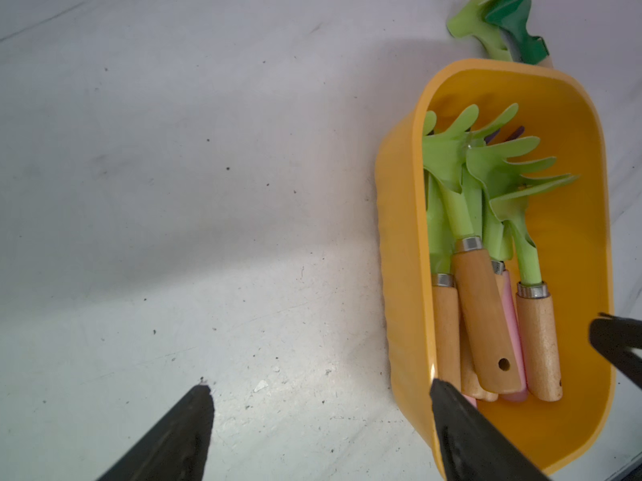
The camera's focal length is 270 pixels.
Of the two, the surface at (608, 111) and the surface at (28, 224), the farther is the surface at (608, 111).
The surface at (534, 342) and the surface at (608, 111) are 10.7 in apart.
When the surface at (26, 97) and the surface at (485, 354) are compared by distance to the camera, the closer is the surface at (26, 97).
